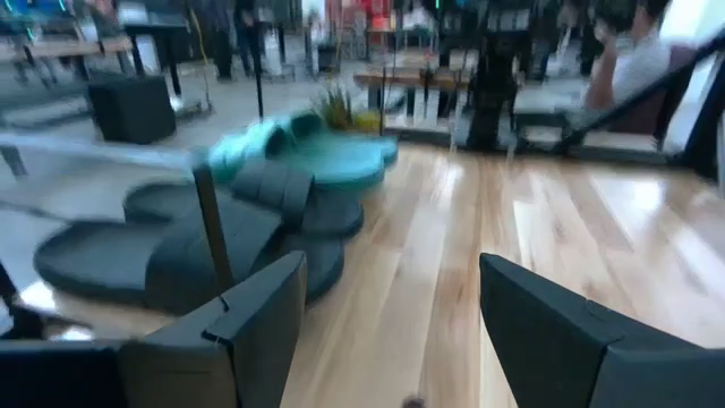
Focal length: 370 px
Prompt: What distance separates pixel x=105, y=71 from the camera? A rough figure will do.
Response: 334 cm, roughly.

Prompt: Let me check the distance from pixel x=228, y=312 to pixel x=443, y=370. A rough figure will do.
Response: They're about 26 cm apart.

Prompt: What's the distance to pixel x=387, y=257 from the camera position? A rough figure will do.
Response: Roughly 41 cm from the viewpoint.

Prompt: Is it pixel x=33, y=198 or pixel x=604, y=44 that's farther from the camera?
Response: Pixel x=33, y=198, I'd say.

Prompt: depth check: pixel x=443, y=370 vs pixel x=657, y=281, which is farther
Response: pixel x=657, y=281

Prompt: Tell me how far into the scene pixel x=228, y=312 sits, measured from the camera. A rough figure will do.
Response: The camera is 7 cm from pixel x=228, y=312.

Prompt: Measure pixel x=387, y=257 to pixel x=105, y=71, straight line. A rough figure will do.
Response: About 401 cm apart.

